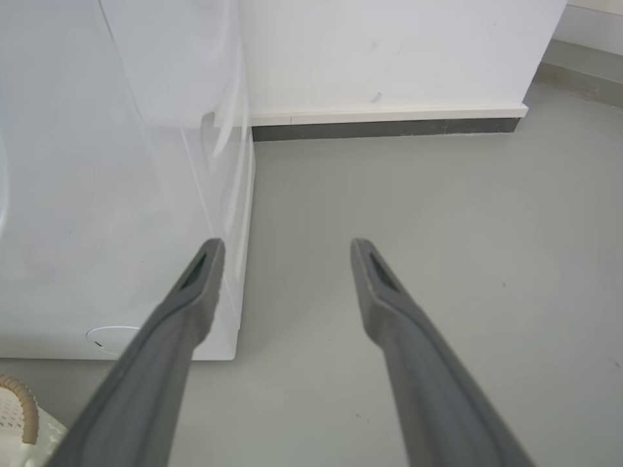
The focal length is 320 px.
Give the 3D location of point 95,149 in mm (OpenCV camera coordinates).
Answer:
(-123, -48, 171)

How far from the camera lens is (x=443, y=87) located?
762 mm

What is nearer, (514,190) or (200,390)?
(200,390)

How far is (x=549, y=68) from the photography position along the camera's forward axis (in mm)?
1055

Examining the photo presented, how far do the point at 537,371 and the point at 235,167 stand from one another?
51.8 centimetres

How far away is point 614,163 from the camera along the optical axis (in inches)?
31.27

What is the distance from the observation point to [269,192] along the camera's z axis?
0.710 metres

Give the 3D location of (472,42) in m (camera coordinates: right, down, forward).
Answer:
(0.340, -0.405, 0.693)

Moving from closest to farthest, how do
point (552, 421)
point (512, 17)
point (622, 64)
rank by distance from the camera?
point (552, 421), point (512, 17), point (622, 64)

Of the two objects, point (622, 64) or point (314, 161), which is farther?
point (622, 64)

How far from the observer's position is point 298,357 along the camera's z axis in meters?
0.466

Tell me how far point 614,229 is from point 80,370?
3.176 ft

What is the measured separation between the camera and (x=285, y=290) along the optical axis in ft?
1.777

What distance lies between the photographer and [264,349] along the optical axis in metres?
0.472

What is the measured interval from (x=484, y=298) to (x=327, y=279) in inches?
10.01

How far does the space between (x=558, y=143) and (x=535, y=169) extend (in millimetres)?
148

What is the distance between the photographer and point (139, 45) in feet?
0.536

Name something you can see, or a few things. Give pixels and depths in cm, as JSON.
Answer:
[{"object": "dark baseboard", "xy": [388, 126], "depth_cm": 82.4}]
